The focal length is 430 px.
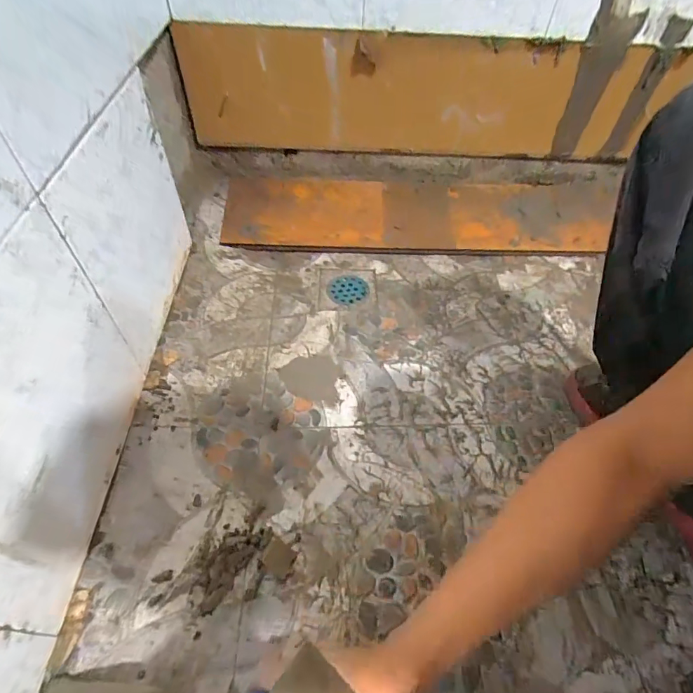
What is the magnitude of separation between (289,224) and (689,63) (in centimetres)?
75.2

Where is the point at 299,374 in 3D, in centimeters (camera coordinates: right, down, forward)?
(-7.0, 4.2, 64.2)

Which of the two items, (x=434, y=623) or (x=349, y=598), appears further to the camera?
(x=349, y=598)

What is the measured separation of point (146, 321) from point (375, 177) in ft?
1.74

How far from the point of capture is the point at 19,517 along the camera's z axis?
365mm

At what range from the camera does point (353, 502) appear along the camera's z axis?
0.53 metres

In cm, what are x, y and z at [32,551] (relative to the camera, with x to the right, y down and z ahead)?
(-27.8, 18.1, 38.5)

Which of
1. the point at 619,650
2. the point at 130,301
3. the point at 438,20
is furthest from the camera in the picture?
the point at 438,20

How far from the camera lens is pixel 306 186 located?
849mm

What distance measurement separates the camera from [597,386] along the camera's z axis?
59.2 cm

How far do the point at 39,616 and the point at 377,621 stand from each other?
0.32m

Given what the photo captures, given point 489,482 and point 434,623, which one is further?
point 489,482

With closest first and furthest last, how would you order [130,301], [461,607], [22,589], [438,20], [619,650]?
[461,607] → [22,589] → [619,650] → [130,301] → [438,20]

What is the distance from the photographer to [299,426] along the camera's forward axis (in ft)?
1.94

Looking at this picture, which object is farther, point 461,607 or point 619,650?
point 619,650

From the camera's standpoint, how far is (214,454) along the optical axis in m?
0.56

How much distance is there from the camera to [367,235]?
82.1cm

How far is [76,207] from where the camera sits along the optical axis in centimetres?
42.8

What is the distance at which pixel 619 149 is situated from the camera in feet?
2.72

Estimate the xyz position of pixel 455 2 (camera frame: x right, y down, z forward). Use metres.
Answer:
(0.177, -0.557, 0.674)

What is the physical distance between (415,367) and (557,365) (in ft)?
0.73

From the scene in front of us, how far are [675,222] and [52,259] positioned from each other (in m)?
0.54

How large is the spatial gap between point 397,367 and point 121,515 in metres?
0.41
